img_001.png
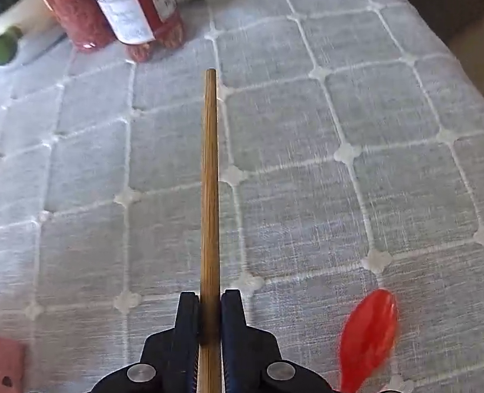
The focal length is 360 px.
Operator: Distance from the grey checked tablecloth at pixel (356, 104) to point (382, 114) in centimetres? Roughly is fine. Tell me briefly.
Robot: About 2 cm, straight-line.
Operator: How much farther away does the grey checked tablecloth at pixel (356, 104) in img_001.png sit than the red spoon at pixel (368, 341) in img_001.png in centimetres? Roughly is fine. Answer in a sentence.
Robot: The grey checked tablecloth at pixel (356, 104) in img_001.png sits 7 cm further back.
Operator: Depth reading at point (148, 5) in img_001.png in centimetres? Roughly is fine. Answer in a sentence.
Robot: The camera is 23 cm from point (148, 5) in img_001.png.
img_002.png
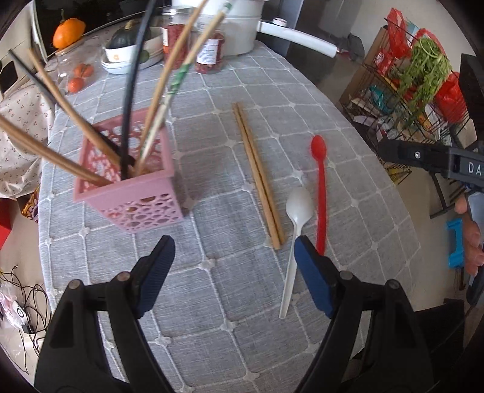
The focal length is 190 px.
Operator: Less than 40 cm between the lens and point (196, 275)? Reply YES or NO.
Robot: YES.
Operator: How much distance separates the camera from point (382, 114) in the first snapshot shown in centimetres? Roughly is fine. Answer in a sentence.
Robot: Point (382, 114) in the first snapshot shown sits about 22 cm away.
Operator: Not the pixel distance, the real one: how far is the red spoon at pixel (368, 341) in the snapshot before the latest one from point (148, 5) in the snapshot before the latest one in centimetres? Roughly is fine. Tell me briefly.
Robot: ~26 cm
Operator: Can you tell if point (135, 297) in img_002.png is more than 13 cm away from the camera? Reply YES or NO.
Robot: NO.
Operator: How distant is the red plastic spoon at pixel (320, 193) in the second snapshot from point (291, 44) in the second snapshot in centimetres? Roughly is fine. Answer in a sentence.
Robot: It's about 53 cm.
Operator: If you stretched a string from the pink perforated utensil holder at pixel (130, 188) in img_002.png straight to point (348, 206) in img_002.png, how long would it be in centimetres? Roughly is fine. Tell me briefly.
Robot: Approximately 26 cm.
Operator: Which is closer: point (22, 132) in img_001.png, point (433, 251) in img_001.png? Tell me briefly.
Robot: Point (433, 251) in img_001.png, I think.
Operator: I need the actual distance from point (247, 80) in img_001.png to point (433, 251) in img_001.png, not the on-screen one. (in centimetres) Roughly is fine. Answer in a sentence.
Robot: I'd say 17 cm.
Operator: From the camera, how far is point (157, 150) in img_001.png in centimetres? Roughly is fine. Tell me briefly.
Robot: 24 cm, roughly.
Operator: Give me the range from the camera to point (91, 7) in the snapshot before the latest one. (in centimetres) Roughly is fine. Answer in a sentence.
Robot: Its depth is about 27 cm.
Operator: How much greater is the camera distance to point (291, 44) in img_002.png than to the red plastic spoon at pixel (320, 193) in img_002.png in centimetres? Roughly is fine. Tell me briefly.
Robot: by 22 cm
